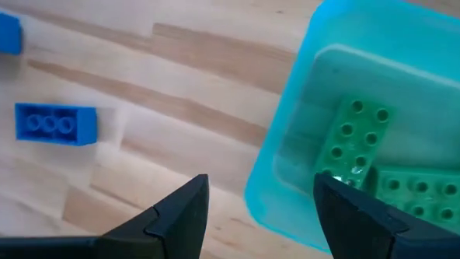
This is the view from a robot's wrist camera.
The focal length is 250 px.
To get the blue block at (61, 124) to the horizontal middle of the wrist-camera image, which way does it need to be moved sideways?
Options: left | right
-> right
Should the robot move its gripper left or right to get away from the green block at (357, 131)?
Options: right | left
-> left
